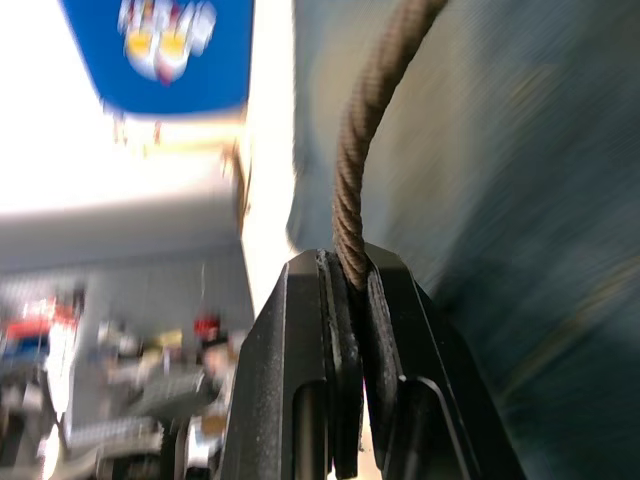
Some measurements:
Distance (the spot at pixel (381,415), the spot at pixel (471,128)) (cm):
7
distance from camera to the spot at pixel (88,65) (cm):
48
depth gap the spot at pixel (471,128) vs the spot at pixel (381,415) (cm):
4
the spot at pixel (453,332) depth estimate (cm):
6
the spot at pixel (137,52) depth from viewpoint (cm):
48
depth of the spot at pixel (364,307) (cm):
7
